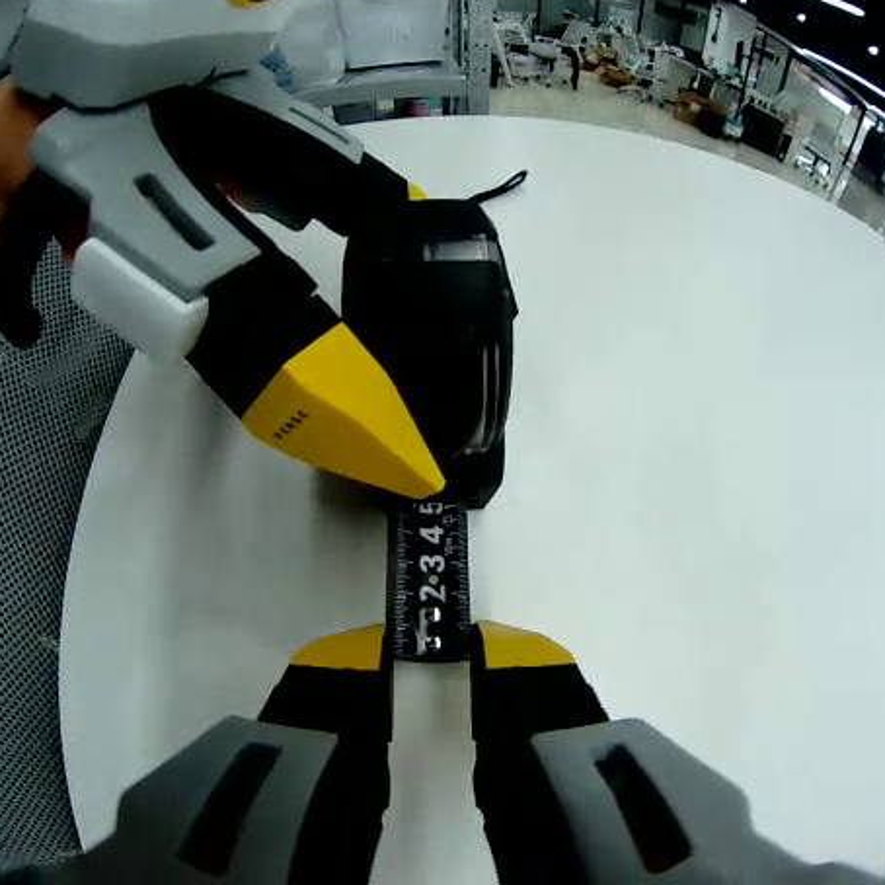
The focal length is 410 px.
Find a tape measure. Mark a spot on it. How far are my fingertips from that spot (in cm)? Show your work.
Where the fingertips would meet: at (448, 620), depth ~ 12.5 cm
Tape measure: at (425, 593), depth ~ 11.4 cm
Forward = object depth - fingertip depth = 11.4 - 12.5 = -1.1 cm
Right of the fingertips ~ -0.7 cm
Down from the fingertips ~ -1.4 cm
Straight-line distance = sqrt(forward**2 + right**2 + down**2) = sqrt((-1.1)**2 + (-0.7)**2 + (-1.4)**2) = 1.9 cm
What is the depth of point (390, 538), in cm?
12.3
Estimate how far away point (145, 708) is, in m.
0.104
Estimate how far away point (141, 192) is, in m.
0.064
